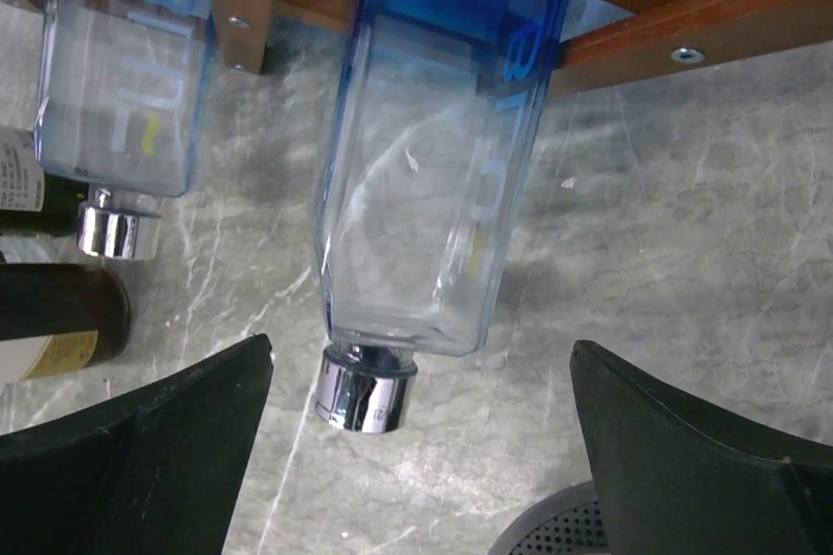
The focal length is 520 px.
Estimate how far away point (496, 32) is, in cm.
16.5
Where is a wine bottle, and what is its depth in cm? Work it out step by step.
Position in the image: (24, 320)
Edges: (27, 264), (27, 378)
Size in pixels = 378 - 264 = 114 px
Physical size ~ 7.0 cm
Distance = focal length * physical size / size in pixels = 520 * 7.0 / 114 = 31.9 cm
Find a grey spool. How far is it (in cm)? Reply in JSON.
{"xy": [553, 540], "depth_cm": 22.7}
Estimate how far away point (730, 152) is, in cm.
19.4
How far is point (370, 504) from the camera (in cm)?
27.4
